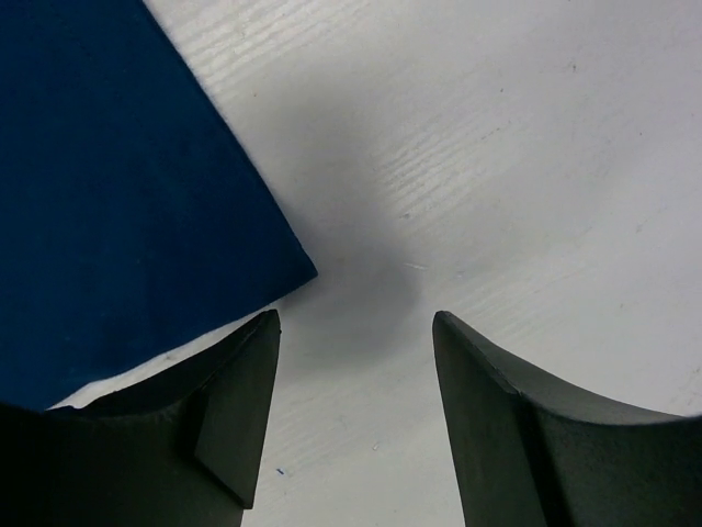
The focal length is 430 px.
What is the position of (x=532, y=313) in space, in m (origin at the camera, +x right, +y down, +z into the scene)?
(0.072, 0.018, 0.178)

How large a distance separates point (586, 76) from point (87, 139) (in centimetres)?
16.3

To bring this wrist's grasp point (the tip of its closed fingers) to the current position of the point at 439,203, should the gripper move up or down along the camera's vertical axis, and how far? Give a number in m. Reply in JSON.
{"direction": "up", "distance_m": 0.042}

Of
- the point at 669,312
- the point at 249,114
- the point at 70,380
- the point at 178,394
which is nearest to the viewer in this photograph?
the point at 178,394

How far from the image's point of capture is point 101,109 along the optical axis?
126 millimetres

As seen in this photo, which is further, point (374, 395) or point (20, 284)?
point (374, 395)

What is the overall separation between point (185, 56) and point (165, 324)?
89 millimetres

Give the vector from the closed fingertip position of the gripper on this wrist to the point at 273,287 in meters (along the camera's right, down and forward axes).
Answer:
(-0.030, -0.012, 0.006)

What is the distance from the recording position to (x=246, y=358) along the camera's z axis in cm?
10.7

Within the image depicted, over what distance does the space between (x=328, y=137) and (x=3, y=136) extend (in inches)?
3.74

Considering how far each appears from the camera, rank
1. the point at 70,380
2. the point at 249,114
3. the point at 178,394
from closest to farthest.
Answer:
the point at 178,394
the point at 249,114
the point at 70,380

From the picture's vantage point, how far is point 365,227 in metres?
0.153

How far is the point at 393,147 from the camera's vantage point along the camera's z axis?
0.473 feet

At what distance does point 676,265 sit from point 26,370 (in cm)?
26.0

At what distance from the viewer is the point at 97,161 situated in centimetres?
13.1

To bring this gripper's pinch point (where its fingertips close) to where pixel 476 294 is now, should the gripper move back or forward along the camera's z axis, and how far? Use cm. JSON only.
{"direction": "forward", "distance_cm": 2.1}

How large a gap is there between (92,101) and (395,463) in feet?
0.599

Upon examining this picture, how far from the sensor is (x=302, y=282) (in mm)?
156

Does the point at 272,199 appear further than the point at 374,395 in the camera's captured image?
No

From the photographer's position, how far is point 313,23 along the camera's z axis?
0.127 metres

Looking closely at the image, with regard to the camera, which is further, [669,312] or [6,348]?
[669,312]

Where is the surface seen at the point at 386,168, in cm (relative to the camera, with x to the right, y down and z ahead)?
(0.9, -3.4, 14.6)

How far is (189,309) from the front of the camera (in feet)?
0.502

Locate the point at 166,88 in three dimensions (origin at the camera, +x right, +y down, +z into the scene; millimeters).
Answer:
(-57, -54, 126)

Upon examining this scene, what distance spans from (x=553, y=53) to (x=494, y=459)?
0.422ft

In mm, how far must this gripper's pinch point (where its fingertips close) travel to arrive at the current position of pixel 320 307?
19

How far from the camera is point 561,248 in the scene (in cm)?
16.9
